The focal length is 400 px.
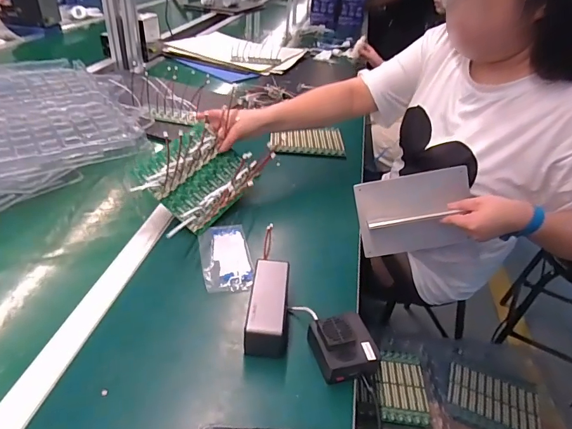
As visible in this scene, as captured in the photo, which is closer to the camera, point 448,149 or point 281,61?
point 448,149

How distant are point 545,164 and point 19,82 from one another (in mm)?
1123

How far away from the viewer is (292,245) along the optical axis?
70.0 cm

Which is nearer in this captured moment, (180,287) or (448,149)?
(180,287)

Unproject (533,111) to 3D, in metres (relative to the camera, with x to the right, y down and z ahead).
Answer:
(0.398, -0.166, 0.642)

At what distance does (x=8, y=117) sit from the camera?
81.0 cm

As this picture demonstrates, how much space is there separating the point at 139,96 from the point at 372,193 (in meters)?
0.66

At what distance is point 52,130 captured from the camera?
2.554 feet

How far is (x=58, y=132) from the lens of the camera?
773mm

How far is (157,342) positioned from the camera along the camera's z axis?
508 mm

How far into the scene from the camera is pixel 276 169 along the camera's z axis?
89.8cm

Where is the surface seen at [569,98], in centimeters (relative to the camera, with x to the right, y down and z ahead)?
(43.3, -17.6, 60.8)

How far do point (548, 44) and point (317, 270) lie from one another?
490 millimetres

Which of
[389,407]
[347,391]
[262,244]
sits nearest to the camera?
[347,391]

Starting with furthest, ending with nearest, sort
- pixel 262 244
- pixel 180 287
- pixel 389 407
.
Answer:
pixel 389 407
pixel 262 244
pixel 180 287

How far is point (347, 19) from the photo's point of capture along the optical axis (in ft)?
7.05

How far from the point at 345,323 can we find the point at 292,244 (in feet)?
0.69

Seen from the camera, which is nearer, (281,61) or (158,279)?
(158,279)

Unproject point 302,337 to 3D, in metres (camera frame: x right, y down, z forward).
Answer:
(0.023, 0.168, 0.542)

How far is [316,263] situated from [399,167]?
1.183 feet

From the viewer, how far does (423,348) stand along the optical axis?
3.218 feet

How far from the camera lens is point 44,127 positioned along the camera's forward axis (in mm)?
788

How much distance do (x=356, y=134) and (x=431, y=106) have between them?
0.919 ft
